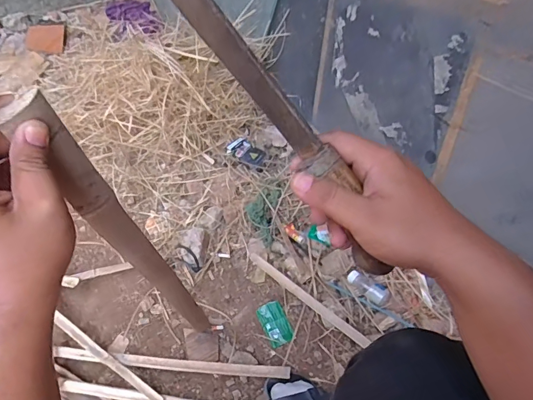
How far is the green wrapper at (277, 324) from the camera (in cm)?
90.4
